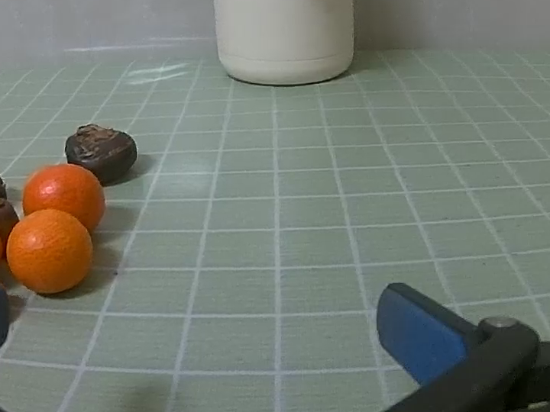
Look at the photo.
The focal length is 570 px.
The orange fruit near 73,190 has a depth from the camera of 0.277 m.
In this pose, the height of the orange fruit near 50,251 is 0.034 m.
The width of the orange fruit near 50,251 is 0.039 m.
